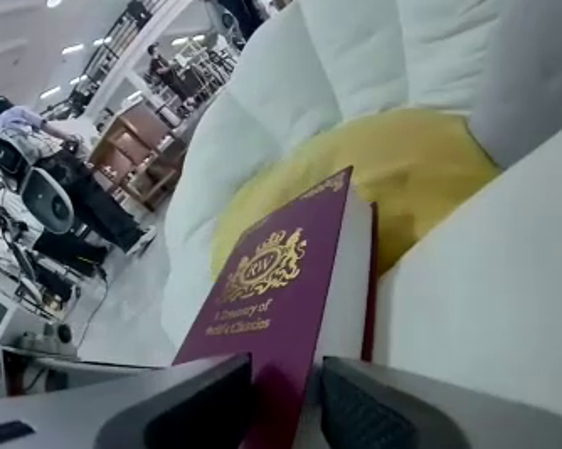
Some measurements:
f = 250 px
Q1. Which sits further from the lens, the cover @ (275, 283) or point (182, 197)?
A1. Point (182, 197)

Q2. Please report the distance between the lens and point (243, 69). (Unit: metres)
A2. 0.538 metres

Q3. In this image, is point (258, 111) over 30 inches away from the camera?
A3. No

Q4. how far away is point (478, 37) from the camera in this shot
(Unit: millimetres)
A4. 198 millimetres

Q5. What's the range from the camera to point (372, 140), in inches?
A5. 11.9 inches

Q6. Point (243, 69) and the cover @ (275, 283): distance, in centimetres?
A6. 56.5 centimetres

